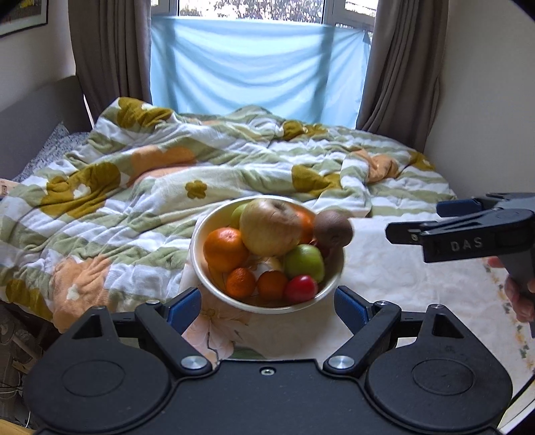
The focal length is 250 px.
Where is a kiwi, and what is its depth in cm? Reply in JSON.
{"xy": [333, 231], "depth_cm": 29.1}
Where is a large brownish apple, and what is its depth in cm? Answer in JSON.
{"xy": [270, 225], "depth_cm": 24.9}
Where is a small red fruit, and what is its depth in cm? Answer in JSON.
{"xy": [301, 289], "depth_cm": 24.9}
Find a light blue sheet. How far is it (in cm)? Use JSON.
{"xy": [305, 71], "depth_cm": 120.2}
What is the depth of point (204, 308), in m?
0.273
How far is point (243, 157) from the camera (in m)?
0.837
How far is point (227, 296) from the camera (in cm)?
27.5
